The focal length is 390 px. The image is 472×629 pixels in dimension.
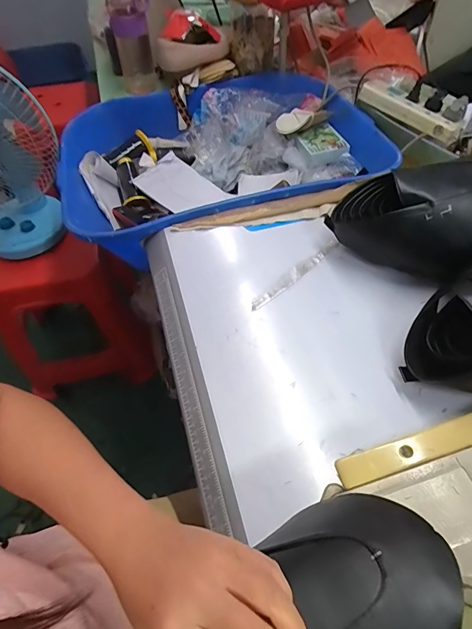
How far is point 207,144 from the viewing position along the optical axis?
0.895 m

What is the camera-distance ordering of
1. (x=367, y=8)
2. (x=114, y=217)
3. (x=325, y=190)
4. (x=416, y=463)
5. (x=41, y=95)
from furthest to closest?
(x=41, y=95), (x=367, y=8), (x=114, y=217), (x=325, y=190), (x=416, y=463)

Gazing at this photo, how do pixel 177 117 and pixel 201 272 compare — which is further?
pixel 177 117

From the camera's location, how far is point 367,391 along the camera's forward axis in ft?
1.510

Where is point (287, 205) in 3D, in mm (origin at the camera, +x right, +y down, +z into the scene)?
(85, -178, 640)

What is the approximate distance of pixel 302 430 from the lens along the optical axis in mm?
432

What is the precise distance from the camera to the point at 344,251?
58.5 cm

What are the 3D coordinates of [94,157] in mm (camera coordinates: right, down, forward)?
(-297, -331, 822)

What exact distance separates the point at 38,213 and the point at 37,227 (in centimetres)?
4.3

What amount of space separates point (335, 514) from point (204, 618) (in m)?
0.144

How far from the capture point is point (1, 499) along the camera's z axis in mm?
580

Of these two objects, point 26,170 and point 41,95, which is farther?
point 41,95

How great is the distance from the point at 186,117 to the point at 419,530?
938 mm

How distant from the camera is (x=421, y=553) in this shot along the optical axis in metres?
0.269

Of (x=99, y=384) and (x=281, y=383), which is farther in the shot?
(x=99, y=384)

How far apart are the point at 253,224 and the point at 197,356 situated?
0.246 m

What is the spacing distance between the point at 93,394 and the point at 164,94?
87.2 cm

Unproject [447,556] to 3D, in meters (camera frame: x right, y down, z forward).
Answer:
(0.145, 0.166, 0.268)

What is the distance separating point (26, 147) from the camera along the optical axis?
0.803 meters

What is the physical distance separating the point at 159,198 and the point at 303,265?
1.432ft

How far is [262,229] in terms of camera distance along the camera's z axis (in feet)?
2.010

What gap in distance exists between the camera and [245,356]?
1.600 feet

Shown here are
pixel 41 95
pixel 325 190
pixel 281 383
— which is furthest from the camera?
pixel 41 95
